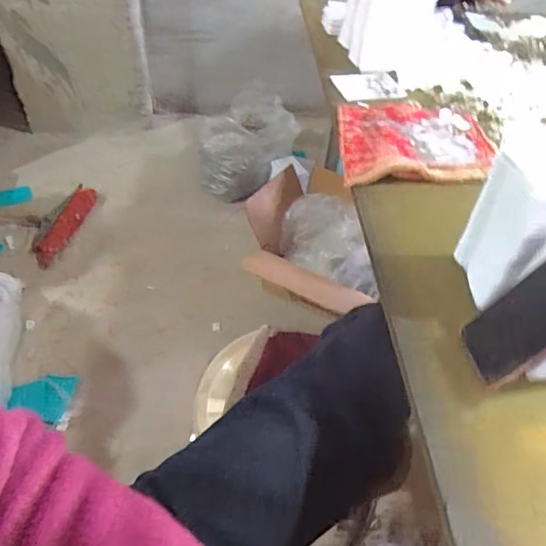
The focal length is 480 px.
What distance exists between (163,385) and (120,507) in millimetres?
924

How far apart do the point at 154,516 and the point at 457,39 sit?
40.91 inches

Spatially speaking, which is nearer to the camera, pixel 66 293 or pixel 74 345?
pixel 74 345

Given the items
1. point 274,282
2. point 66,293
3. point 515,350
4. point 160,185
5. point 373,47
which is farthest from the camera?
point 160,185

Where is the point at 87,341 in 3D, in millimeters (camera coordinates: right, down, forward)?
(-490, 181, 1300)

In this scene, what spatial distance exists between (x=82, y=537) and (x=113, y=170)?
171.8 cm

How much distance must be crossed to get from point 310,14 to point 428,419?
3.692 feet

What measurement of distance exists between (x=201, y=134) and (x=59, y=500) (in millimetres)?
1494

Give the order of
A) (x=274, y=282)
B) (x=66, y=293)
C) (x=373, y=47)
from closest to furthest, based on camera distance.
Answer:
(x=373, y=47) < (x=274, y=282) < (x=66, y=293)

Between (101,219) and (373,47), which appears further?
(101,219)

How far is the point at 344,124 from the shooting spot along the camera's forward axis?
0.815 metres

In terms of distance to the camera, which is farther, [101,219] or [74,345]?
[101,219]

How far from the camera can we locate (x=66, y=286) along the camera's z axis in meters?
1.484

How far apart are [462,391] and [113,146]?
178.3 cm

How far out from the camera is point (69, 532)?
327 mm

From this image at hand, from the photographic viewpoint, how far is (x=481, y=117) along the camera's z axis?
2.813 feet

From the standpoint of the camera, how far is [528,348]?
45.0 cm

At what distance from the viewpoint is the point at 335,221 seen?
1.446m

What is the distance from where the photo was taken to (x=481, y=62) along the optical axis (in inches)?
39.82

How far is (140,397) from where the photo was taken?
4.015ft

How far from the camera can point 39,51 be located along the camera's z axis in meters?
1.751

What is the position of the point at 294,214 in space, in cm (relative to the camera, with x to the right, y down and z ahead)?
(6.8, -18.1, 147.7)

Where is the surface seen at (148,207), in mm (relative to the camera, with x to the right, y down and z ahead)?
(-463, -245, 1806)
